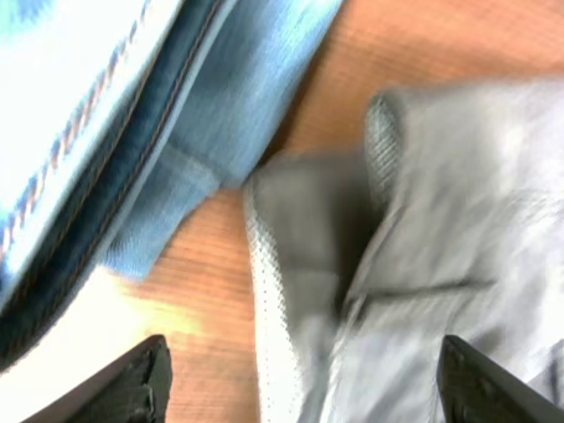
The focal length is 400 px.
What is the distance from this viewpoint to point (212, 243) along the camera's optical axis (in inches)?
4.74

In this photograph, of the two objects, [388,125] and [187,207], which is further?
[388,125]

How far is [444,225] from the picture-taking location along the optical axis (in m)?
0.135

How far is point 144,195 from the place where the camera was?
0.089 meters

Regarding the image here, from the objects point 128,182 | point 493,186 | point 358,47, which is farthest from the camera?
point 493,186

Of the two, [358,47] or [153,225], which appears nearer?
[153,225]

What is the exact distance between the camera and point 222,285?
12.5 cm

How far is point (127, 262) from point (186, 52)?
0.159 ft

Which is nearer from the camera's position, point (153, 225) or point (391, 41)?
point (153, 225)

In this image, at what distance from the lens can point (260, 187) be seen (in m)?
0.119

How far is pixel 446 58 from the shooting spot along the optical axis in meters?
0.123

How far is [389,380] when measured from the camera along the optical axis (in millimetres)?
145

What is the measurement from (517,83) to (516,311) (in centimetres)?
8.6

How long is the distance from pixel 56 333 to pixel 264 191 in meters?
0.071

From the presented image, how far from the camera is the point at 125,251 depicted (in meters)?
0.092

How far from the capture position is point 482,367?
0.236 ft

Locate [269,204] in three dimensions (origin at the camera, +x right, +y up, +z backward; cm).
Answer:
(-0.3, 0.2, -12.0)

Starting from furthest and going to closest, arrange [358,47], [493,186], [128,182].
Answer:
[493,186]
[358,47]
[128,182]

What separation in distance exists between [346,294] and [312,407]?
4.3 centimetres

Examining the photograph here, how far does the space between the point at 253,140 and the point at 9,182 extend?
5.8cm

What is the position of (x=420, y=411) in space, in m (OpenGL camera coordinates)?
(0.054, -0.077, -0.152)

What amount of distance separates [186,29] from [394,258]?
9.4 centimetres

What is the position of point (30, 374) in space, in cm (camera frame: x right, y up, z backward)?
(-7.1, -4.6, -11.8)
